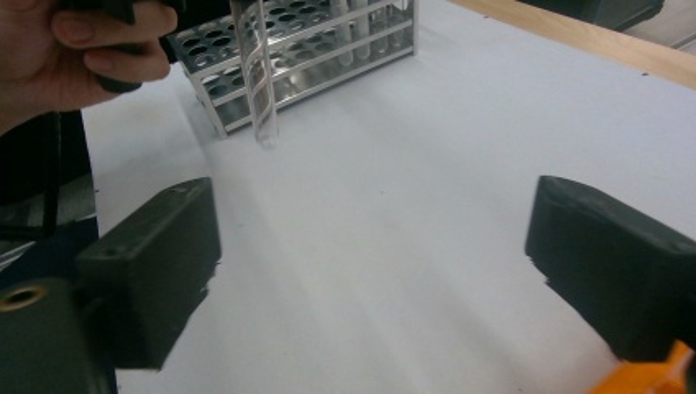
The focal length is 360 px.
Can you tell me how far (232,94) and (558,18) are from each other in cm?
43.8

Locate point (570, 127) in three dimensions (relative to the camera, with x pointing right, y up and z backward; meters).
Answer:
(0.191, 0.059, -0.303)

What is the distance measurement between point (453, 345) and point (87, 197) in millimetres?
1359

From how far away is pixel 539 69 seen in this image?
36.5 centimetres

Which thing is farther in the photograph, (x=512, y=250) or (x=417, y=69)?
(x=417, y=69)

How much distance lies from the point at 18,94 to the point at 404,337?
0.904ft

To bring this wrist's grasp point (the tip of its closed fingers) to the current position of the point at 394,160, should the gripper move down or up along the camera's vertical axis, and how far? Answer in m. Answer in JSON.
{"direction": "up", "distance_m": 0.038}

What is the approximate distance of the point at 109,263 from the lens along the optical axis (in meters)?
0.06

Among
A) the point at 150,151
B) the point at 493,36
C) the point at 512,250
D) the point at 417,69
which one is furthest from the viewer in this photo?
the point at 493,36

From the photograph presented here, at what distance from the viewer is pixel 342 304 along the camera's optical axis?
0.22m

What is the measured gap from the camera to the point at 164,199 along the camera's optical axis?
7.6 centimetres

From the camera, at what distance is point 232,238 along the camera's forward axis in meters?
0.27

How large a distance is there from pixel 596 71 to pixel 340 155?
0.27 m

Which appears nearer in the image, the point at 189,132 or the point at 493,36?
the point at 189,132

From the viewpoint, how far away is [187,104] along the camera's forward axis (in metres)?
0.41

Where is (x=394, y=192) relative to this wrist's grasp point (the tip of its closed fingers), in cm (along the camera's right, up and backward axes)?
(2.8, 1.0, -16.8)

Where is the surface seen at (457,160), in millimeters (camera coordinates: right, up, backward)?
(91, 30, -295)

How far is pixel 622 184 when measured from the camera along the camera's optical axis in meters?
0.26

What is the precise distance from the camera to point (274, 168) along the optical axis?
12.46 inches

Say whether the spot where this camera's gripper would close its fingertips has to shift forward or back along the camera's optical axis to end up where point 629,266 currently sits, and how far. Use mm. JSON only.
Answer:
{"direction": "back", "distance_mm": 45}

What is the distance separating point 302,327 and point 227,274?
0.230 ft

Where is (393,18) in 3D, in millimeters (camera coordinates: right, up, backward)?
(49, 191, -383)

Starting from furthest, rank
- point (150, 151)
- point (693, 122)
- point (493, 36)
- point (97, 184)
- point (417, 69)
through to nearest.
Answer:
1. point (493, 36)
2. point (417, 69)
3. point (150, 151)
4. point (97, 184)
5. point (693, 122)

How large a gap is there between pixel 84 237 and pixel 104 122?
14.0cm

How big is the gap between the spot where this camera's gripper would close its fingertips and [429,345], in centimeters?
12.3

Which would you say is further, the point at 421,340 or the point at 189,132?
the point at 189,132

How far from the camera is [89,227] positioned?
36.2 cm
